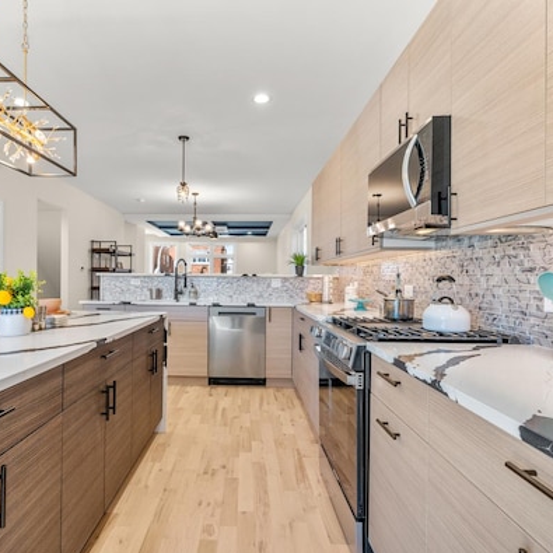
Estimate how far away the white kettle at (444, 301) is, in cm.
185.2
